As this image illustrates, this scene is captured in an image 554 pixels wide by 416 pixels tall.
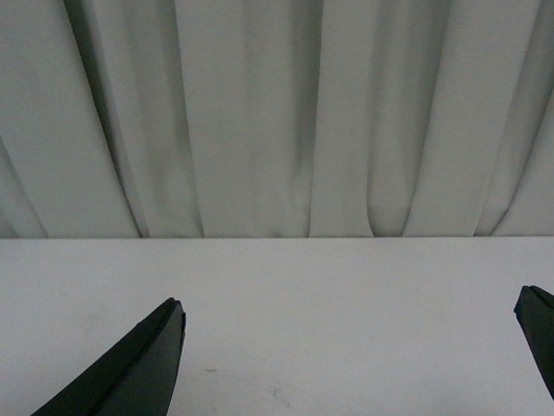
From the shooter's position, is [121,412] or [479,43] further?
[479,43]

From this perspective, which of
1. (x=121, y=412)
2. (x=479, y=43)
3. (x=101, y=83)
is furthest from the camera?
(x=101, y=83)

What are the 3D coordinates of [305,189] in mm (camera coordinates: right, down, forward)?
(36, -23, 518)

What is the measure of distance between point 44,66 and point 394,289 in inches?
17.47

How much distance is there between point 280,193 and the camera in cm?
52.0

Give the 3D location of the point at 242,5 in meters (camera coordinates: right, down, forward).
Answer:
(-0.032, -0.189, 0.387)

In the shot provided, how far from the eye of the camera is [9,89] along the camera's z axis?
17.65 inches

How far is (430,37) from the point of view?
404 millimetres

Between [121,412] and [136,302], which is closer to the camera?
[121,412]

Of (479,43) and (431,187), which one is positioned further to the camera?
(431,187)

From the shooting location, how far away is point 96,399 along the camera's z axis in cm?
7.1

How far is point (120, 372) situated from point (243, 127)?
40.3cm

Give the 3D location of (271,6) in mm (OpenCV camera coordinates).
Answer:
(-5, -191, 394)

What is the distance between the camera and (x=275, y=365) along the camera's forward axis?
391 millimetres

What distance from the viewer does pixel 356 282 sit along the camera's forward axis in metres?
0.48

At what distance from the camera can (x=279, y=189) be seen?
1.696ft

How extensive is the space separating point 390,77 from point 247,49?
14.9cm

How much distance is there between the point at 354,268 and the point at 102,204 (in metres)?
0.33

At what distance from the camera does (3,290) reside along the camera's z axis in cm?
49.9

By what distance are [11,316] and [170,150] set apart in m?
0.25

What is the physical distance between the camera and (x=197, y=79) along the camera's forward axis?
42.9cm

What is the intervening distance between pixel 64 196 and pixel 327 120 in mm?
344

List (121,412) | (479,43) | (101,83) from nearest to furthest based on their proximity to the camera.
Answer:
(121,412) → (479,43) → (101,83)
